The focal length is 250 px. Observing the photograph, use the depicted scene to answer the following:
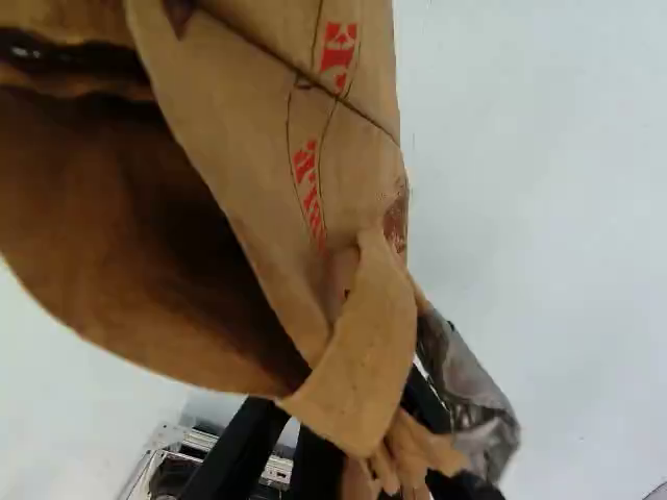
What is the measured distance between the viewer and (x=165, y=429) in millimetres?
518

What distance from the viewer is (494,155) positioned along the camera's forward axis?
421 millimetres

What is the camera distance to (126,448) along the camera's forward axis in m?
0.594

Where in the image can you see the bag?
(293,156)

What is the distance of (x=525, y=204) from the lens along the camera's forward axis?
1.484 feet

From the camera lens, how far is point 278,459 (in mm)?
564

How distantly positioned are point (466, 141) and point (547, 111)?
142 millimetres

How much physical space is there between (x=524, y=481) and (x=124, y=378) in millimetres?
1115

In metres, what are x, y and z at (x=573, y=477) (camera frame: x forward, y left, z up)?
(0.732, -0.718, -0.676)

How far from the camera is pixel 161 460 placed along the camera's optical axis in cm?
49.6

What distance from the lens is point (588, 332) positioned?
0.556 m

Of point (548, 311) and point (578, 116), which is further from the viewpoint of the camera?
point (548, 311)

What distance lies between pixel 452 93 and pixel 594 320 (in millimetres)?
581

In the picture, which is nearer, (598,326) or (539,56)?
(539,56)

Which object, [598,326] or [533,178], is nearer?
[533,178]

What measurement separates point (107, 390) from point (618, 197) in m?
1.111

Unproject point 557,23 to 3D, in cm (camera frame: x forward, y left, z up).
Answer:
(36.2, -32.9, 36.4)

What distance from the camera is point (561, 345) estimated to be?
0.561m
